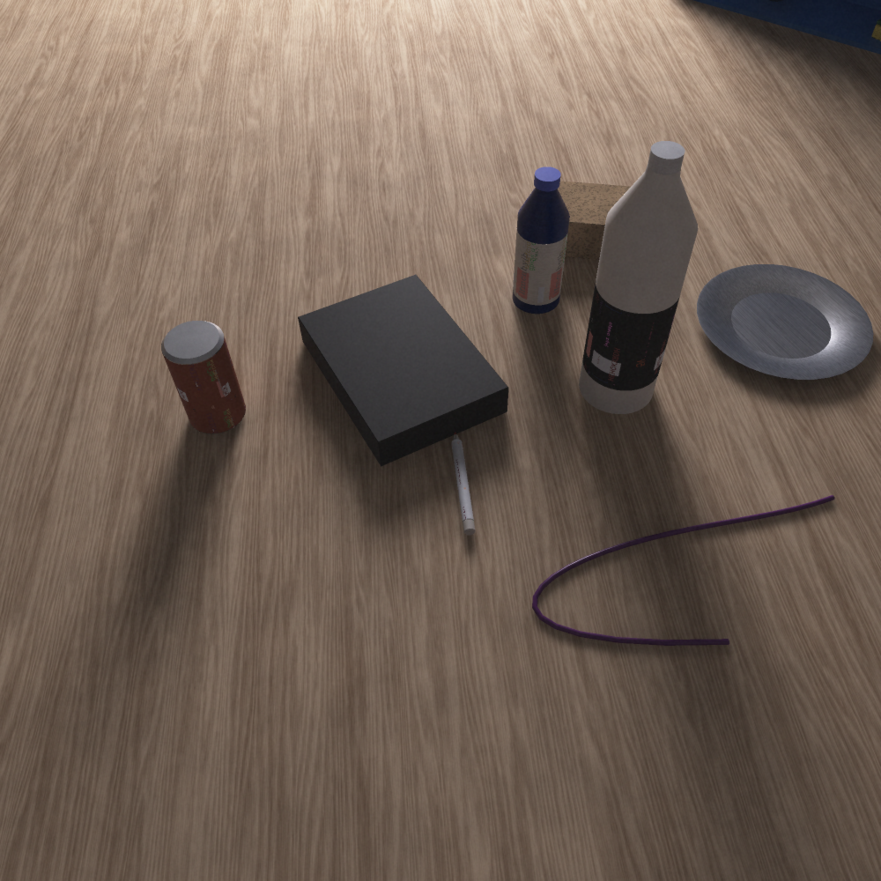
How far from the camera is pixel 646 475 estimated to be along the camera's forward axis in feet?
2.90

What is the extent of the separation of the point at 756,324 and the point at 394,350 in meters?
0.46

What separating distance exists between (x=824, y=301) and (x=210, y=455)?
0.79 meters

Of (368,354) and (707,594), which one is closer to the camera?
(707,594)

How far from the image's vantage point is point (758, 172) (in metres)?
1.24

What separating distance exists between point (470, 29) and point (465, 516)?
1139 millimetres

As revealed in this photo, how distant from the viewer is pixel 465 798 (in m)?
0.68

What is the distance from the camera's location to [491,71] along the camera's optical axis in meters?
1.46

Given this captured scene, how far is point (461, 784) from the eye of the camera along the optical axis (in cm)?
68.2

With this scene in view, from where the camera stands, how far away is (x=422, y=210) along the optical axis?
119.8 centimetres

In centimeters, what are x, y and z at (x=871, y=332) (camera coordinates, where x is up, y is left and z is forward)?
(13.3, -53.1, 99.6)

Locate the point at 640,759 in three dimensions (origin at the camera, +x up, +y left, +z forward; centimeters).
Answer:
(-27.4, -17.1, 69.2)

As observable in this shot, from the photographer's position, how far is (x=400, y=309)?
99.5 cm

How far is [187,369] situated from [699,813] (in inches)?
25.05

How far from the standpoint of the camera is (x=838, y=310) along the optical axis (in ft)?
3.37

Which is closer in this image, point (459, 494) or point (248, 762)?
point (248, 762)

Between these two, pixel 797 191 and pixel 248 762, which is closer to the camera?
pixel 248 762
